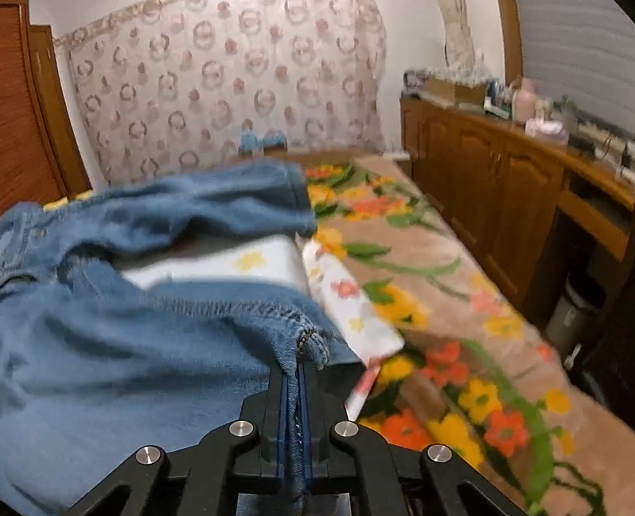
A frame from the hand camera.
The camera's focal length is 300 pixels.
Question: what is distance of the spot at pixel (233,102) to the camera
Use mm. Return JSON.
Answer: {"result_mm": 1856}

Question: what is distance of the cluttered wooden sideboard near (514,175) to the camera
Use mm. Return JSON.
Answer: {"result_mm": 1061}

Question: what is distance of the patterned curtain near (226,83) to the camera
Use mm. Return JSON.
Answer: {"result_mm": 1779}

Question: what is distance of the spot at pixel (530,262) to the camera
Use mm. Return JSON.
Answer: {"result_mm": 1030}

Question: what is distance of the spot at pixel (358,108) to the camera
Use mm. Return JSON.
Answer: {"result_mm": 1967}

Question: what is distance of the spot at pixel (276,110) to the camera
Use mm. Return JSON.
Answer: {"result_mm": 1927}

